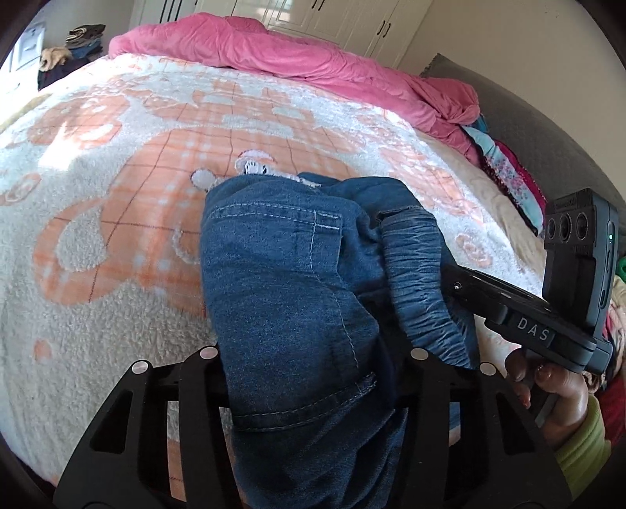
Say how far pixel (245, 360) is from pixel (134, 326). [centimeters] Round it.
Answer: Close to 8 centimeters.
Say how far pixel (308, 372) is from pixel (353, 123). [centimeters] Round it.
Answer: Close to 51 centimeters.
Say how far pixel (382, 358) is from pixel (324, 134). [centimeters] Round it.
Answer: Close to 36 centimeters.
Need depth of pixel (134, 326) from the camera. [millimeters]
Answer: Approximately 102 millimeters.
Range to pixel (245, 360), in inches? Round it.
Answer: I'd estimate 3 inches.
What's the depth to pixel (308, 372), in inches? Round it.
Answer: Estimated at 3 inches.
